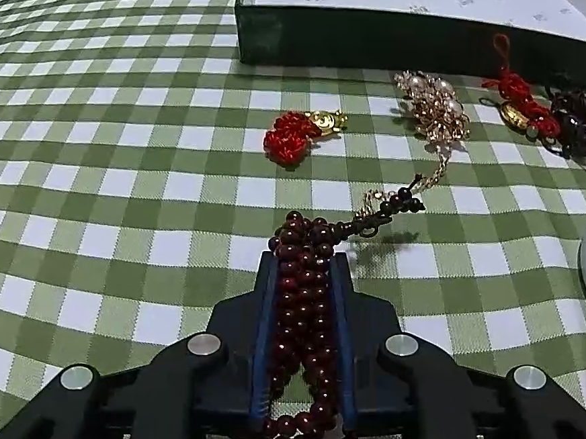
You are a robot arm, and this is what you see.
Q: With x increasing toward the image's left edge, which of the red knot charm or the pearl-and-gold brooch has the smaller x?
A: The pearl-and-gold brooch
Q: If every pixel's y were replaced by height minus y, which side would the pearl-and-gold brooch land on, right or left?
A: Right
